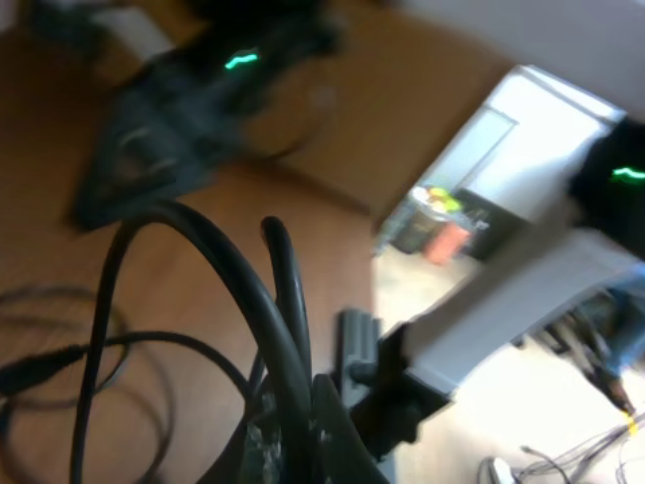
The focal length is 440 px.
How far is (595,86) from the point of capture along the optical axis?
24.9 cm

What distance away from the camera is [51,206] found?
1.822ft

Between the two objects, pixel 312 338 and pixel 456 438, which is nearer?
pixel 312 338

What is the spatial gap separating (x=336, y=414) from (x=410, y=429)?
0.391 m

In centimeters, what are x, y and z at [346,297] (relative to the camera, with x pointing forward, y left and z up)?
(70.0, -3.7, -8.9)

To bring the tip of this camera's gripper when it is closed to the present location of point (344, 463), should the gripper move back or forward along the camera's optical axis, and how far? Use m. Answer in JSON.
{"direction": "back", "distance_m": 0.035}

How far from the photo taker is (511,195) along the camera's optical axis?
8.265ft

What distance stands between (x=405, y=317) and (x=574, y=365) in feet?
3.834

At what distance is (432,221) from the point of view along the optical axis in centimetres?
241.0

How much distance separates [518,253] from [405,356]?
141 millimetres

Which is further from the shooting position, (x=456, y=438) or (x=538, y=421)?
(x=538, y=421)

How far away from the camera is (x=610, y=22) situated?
23.1 cm

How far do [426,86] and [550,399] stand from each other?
197.8 centimetres

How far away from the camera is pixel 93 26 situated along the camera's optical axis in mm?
233

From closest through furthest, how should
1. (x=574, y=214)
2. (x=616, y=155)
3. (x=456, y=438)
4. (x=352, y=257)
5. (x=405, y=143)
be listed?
1. (x=616, y=155)
2. (x=574, y=214)
3. (x=352, y=257)
4. (x=405, y=143)
5. (x=456, y=438)

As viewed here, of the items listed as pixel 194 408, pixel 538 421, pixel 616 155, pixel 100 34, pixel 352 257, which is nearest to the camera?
pixel 100 34

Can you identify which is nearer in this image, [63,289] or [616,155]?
[616,155]

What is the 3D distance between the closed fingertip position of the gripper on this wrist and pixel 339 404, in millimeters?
19

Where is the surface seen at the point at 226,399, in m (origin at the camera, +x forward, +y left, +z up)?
(0.477, 0.107, -0.175)

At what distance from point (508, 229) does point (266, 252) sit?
228.8 cm

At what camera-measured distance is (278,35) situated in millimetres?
266

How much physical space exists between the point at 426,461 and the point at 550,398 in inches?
38.30

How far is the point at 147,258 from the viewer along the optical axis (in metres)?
0.567

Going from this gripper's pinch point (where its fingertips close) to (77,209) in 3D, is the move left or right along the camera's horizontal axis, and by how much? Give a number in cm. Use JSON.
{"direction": "left", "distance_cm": 13.6}

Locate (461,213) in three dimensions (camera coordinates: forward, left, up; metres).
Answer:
(2.507, -0.786, 0.163)

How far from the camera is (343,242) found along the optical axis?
2.665 feet

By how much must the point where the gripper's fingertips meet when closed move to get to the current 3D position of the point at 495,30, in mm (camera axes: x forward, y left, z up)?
(149, -100, 151)
